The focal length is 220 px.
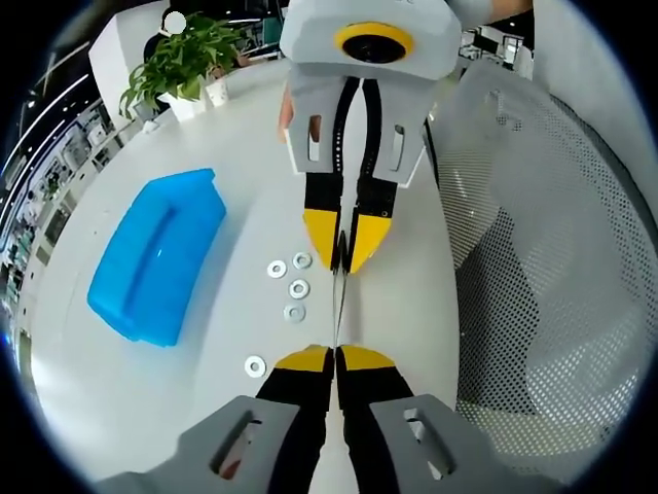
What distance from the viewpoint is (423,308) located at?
0.145m

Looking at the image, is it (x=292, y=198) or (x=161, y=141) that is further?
(x=161, y=141)

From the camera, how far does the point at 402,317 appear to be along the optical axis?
143mm

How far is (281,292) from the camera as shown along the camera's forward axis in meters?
0.160

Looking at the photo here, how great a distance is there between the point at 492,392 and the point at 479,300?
3.21 inches

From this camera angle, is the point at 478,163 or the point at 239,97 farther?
the point at 239,97

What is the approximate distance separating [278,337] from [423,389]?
107 millimetres

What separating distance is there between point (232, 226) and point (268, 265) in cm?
6.5

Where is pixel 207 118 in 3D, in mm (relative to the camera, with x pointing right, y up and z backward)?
(-332, 343, -427)

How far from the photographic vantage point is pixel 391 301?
150 millimetres

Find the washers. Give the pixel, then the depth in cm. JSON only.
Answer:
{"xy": [298, 288], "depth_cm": 16.1}

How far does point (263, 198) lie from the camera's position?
0.720 feet

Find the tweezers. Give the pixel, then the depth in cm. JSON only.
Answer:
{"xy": [336, 303], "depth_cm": 15.2}

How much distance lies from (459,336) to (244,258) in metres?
0.184

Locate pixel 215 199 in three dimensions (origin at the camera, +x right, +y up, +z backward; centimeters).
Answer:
(-11.6, 4.9, -18.8)

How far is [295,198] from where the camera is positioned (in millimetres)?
215

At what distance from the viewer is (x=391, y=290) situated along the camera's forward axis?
0.155 metres

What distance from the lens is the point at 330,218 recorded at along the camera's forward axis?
126 mm
